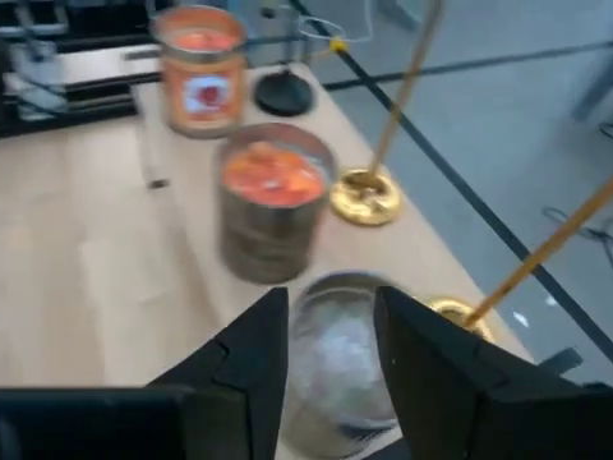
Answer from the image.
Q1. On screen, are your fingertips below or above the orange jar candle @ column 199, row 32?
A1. The fingertips appear below the orange jar candle @ column 199, row 32 in the picture.

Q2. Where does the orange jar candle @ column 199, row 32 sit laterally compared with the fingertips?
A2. Relative to the jaws, the side-to-side position of the orange jar candle @ column 199, row 32 is 8.8 centimetres to the left.

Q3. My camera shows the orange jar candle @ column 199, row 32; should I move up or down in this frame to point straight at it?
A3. For the fingers to point right at the orange jar candle @ column 199, row 32, the wrist-cam view says move up.

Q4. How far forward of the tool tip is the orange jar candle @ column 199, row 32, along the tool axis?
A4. The approach-axis offset between the TCP and the orange jar candle @ column 199, row 32 is 28.9 centimetres.

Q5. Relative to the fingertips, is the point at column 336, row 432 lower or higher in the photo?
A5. In the photo, the point at column 336, row 432 appears lower than the fingertips.

